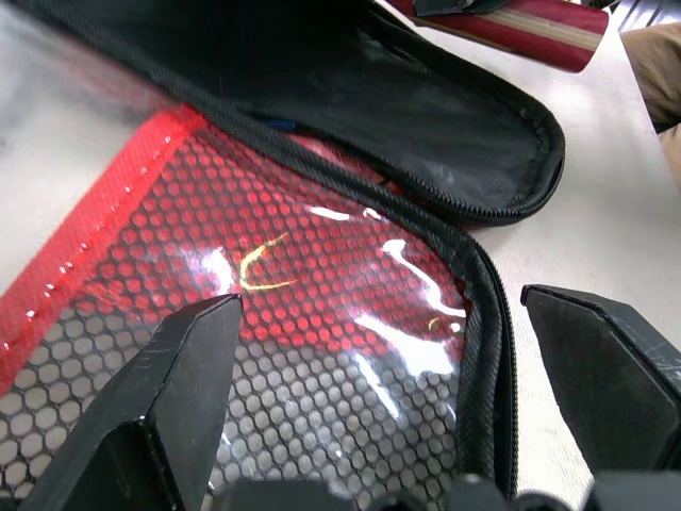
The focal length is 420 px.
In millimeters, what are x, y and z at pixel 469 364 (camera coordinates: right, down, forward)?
(39, 32, 126)

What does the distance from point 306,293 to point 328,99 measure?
0.342 ft

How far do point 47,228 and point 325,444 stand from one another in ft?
0.32

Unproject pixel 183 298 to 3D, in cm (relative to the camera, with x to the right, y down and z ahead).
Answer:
(-4.2, 1.1, 11.1)

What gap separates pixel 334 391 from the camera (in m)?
0.11

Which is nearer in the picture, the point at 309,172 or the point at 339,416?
the point at 339,416

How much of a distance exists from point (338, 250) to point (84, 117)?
10.1cm

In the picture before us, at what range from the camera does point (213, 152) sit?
14.0 cm

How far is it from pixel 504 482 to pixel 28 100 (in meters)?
0.20

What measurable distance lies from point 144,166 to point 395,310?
0.09 meters

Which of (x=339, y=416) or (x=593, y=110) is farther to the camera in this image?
(x=593, y=110)

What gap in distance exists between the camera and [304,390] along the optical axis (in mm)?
112

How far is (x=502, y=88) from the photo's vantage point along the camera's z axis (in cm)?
21.3

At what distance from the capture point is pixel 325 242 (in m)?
0.14

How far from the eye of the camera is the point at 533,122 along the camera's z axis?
0.21 meters

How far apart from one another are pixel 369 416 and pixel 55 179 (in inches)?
4.67

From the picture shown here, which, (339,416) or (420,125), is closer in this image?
(339,416)

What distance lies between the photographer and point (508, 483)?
0.348 feet

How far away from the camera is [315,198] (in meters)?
0.15

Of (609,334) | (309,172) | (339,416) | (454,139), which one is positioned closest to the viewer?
(609,334)

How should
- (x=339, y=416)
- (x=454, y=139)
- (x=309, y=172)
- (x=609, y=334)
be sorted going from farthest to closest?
(x=454, y=139)
(x=309, y=172)
(x=339, y=416)
(x=609, y=334)

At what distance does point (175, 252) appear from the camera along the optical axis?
118 mm

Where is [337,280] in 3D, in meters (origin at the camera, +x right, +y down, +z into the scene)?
(-0.001, 0.007, 0.133)
